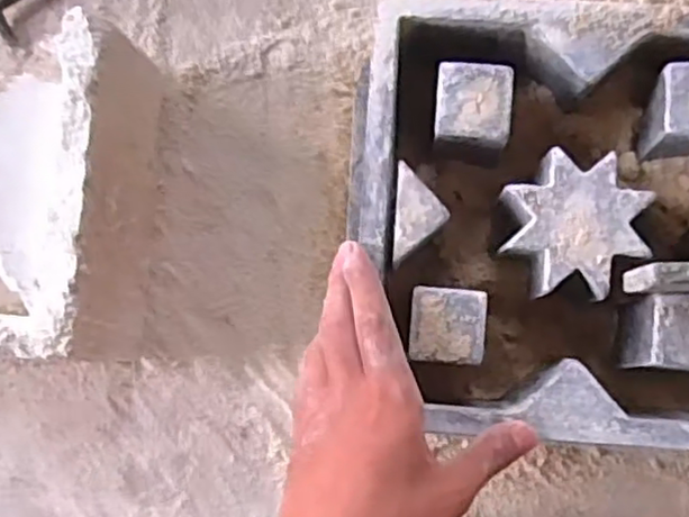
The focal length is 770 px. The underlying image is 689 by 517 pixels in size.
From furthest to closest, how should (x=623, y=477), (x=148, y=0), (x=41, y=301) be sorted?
(x=148, y=0) → (x=623, y=477) → (x=41, y=301)

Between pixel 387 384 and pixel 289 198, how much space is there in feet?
0.701

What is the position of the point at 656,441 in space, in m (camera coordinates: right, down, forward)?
(0.161, 0.094, 0.379)

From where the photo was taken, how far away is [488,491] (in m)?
0.511

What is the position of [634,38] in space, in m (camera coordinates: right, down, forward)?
(0.150, -0.112, 0.398)

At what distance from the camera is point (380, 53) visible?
0.409 metres

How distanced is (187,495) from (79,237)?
0.195 meters

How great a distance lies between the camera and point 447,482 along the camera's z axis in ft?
1.122

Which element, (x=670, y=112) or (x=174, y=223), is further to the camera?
(x=174, y=223)

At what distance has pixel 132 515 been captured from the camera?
0.522m

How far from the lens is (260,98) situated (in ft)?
1.797

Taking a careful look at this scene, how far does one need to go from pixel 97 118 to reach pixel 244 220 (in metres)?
0.121

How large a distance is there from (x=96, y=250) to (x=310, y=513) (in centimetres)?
21.6

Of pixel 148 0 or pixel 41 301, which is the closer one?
pixel 41 301

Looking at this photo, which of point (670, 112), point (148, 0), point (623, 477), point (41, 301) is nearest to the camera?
point (670, 112)

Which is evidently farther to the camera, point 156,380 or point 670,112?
point 156,380

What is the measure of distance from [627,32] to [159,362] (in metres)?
0.357

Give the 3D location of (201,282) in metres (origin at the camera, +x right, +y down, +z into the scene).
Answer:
(-0.097, 0.018, 0.535)

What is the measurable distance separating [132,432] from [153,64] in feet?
0.812

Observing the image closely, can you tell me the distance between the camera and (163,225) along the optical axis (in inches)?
21.15

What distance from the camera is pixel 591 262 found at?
390mm

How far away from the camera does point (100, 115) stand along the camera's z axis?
0.462 metres

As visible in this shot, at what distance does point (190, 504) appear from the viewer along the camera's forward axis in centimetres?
52.2
